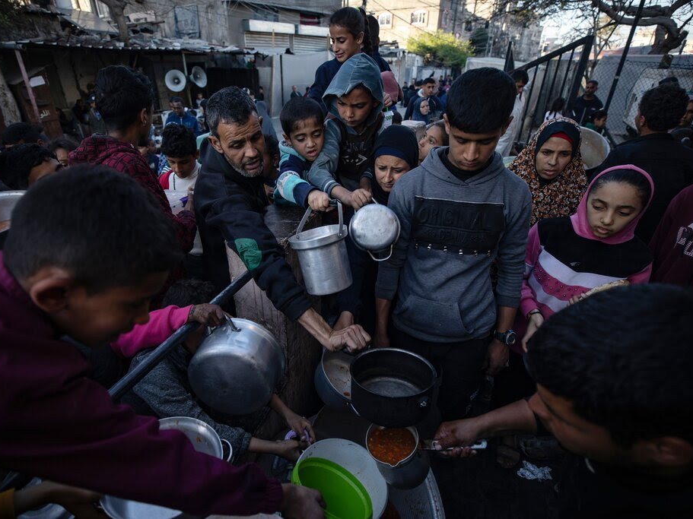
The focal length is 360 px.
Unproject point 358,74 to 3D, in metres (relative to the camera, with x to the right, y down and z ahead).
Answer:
(0.08, -1.28, 2.47)

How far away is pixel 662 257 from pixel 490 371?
140 cm

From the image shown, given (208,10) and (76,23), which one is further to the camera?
(208,10)

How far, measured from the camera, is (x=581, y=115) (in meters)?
8.33

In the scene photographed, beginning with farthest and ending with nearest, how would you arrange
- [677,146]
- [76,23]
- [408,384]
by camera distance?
[76,23], [677,146], [408,384]

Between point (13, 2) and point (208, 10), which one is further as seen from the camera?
point (208, 10)

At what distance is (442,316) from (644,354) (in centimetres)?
127

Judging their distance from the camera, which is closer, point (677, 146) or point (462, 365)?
point (462, 365)

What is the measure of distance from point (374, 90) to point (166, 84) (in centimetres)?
1702

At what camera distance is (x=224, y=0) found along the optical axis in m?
20.0

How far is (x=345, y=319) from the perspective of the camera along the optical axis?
2149 mm

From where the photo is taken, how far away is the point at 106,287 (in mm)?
919

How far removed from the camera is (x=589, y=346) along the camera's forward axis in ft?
3.02

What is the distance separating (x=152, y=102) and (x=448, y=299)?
2576mm

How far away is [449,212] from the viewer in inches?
77.8

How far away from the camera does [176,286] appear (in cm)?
216

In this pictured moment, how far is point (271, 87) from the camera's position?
19710 mm

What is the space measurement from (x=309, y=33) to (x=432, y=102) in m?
18.9

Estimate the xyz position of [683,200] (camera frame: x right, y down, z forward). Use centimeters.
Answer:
(219, -38, 242)

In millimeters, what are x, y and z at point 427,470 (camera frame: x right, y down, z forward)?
(432, 1141, 1939)

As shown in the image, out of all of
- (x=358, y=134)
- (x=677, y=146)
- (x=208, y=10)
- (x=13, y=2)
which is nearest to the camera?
(x=358, y=134)

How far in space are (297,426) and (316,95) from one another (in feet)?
10.3

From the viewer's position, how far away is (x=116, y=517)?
4.57 ft
